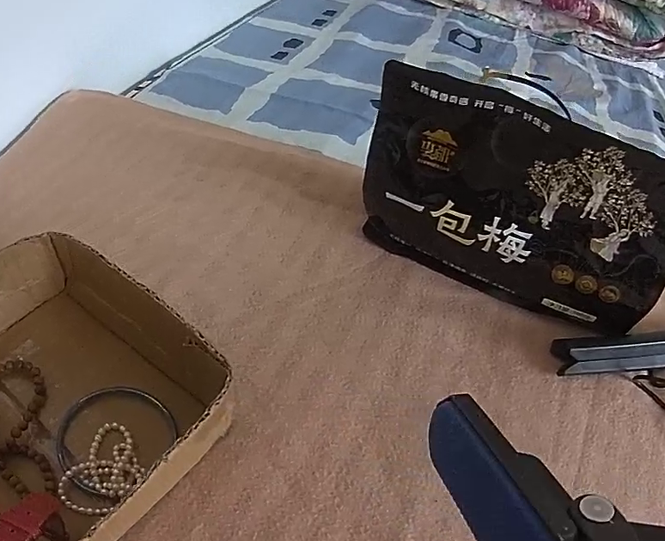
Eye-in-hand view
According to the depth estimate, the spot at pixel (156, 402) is 292mm from the camera.
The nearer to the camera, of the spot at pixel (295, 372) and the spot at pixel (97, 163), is the spot at pixel (295, 372).
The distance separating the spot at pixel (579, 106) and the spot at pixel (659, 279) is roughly 463mm.
